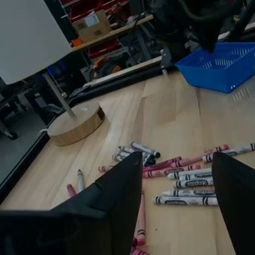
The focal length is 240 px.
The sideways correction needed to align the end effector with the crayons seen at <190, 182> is 30 mm right.
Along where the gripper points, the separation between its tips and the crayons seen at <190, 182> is 166 mm.
